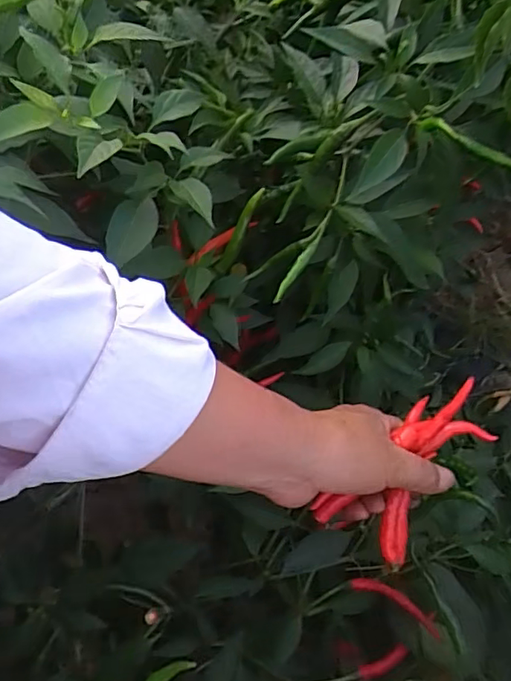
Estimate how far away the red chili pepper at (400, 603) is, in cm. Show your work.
Edges: (351, 579), (438, 631)
True size ≈ 8.5 cm
Apparent size = √((438 - 351)² + (631 - 579)²) = 101 px
Focal length ≈ 550 px
Distance = focal length · true size / apparent size = 550 · 8.5 / 101 = 46.3 cm
